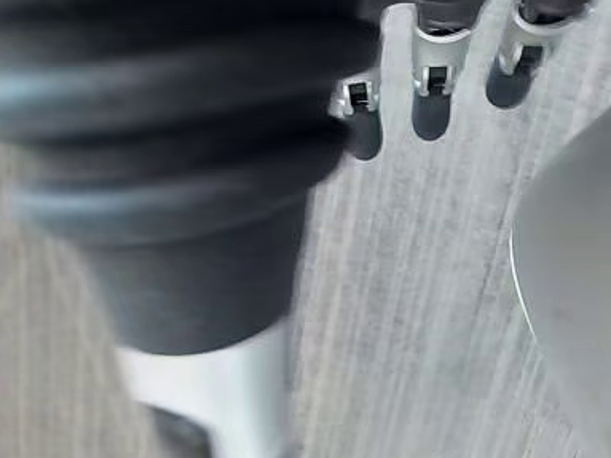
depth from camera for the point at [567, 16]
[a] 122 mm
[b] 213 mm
[a]
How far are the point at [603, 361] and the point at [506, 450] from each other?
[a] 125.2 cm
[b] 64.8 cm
[b]
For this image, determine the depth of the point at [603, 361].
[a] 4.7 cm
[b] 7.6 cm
[b]
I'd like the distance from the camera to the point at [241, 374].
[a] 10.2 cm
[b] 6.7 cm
[b]
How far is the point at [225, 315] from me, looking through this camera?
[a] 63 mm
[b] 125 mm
[a]
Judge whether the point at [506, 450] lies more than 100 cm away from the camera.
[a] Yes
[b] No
[b]
